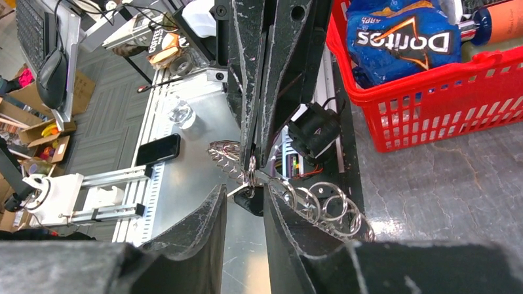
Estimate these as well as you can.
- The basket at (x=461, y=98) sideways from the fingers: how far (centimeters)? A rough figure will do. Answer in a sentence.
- Measured left/right from the fingertips, the basket sits 30 centimeters right.
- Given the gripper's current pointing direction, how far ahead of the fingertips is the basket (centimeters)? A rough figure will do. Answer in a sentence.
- The gripper's remaining advance to be level with the basket is 23 centimeters.
